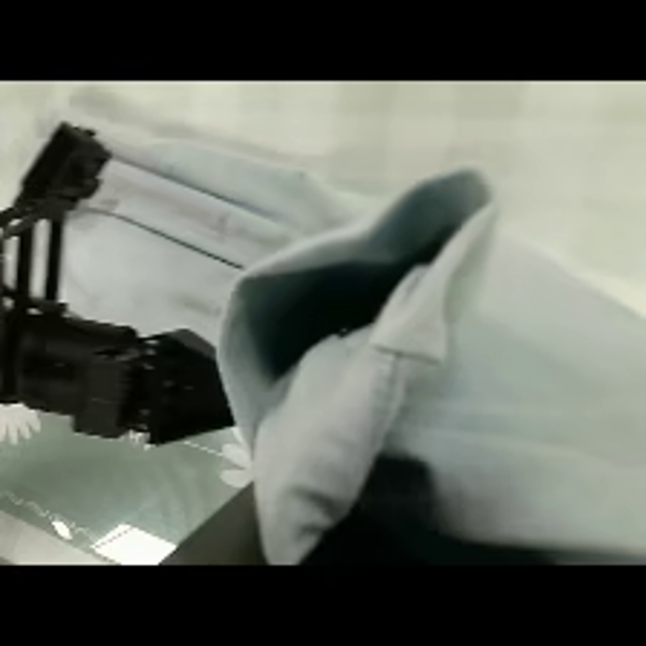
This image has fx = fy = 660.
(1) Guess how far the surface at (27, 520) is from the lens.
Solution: About 25.5 in.
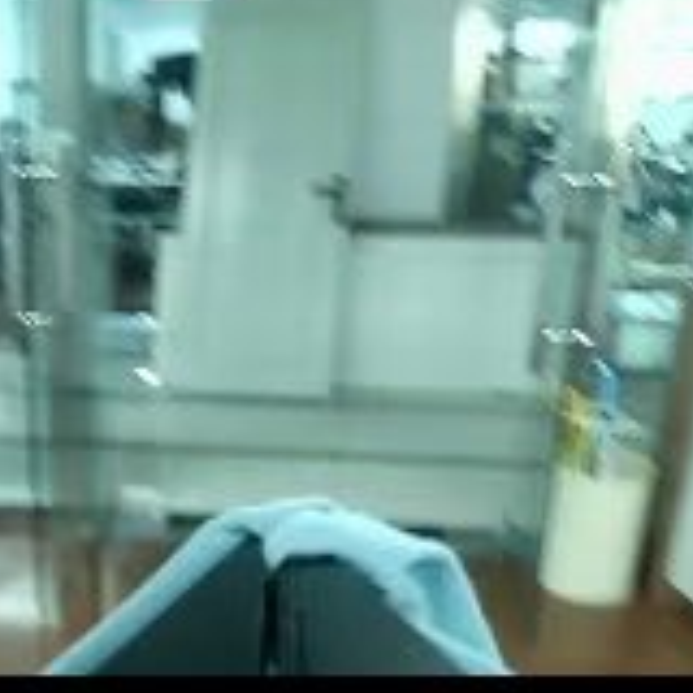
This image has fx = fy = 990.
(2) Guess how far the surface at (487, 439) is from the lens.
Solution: About 61.2 in.
